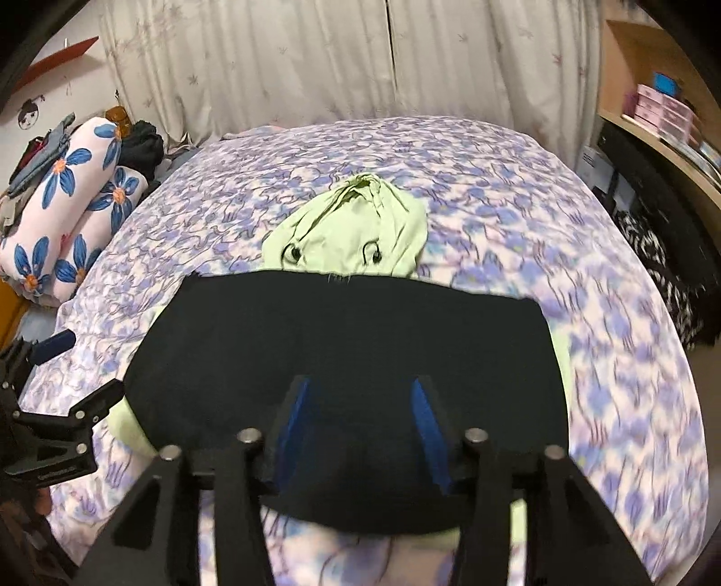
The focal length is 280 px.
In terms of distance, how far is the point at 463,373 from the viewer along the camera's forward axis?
0.874 feet

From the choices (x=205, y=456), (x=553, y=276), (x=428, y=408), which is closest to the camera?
(x=205, y=456)

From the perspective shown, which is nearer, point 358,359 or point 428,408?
point 428,408

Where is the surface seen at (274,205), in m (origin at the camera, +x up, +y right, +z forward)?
(0.223, -0.184, 0.534)

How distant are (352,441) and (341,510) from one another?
0.227 feet

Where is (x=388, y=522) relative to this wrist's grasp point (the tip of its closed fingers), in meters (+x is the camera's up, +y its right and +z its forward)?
(-0.147, 0.022, 0.057)

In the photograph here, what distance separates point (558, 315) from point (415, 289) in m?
0.209

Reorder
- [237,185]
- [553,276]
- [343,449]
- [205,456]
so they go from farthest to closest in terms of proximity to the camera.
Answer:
[237,185], [553,276], [343,449], [205,456]

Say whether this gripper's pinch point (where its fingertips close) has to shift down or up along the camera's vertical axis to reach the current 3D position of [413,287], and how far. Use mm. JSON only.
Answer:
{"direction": "up", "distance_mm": 66}

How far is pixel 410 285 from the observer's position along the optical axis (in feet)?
1.142

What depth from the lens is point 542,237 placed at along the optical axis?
41.1 cm

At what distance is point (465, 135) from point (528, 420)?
85.4cm

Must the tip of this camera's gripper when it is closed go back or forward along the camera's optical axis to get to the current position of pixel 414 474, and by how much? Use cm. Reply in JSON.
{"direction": "forward", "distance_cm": 8.4}

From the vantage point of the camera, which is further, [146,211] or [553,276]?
[146,211]

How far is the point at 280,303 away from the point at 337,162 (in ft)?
1.495

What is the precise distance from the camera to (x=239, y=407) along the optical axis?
268mm

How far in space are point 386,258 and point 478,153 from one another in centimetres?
52.6

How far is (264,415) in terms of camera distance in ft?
0.863

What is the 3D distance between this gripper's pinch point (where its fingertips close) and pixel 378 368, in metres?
0.162

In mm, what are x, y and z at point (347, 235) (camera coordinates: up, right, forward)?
(115, -22, 412)

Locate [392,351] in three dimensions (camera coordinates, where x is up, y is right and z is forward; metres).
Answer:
(-0.044, 0.033, 0.298)

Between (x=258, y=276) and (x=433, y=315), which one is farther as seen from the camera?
(x=258, y=276)

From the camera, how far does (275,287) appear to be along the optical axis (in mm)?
364

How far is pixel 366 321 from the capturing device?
0.323 meters

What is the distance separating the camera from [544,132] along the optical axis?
74.3cm

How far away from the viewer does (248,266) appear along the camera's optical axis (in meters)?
0.434

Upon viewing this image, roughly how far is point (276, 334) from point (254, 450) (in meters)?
0.265
